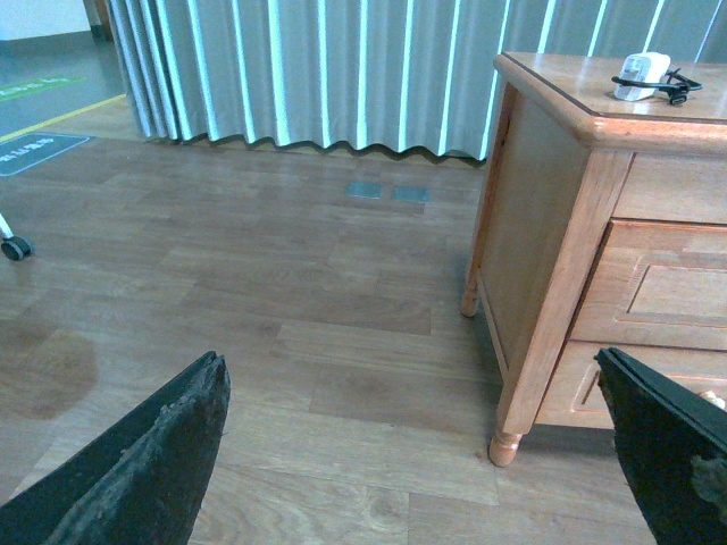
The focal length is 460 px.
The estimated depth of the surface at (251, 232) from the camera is 131.1 cm.
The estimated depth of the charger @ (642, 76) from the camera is 41.0 cm.
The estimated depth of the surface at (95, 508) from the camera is 5.8 cm.
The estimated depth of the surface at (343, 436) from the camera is 72.0 cm.
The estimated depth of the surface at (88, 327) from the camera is 93.1 cm.
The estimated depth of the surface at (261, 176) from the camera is 169.4 cm.
